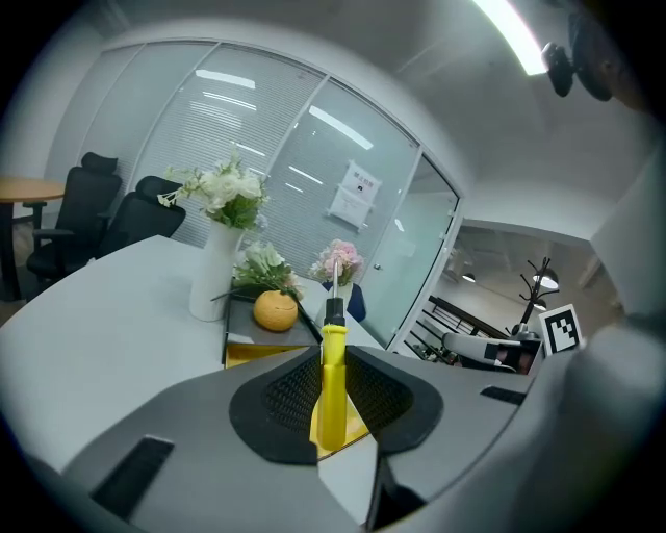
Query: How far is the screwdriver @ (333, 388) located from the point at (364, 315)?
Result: approximately 3.6 feet
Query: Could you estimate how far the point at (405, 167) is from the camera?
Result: approximately 4.2 feet
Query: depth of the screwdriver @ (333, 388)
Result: approximately 0.3 feet
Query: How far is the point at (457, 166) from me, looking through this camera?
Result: approximately 4.8 feet
